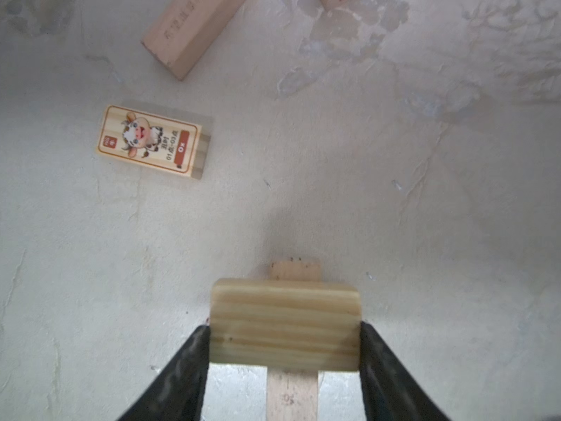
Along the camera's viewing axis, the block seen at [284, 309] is 9 centimetres out.
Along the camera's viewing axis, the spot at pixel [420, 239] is 14 centimetres out.
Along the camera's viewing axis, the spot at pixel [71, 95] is 16 centimetres out.
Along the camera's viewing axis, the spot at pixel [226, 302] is 10 centimetres out.
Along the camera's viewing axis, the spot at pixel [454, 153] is 14 centimetres out.
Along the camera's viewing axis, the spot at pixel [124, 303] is 15 centimetres out.
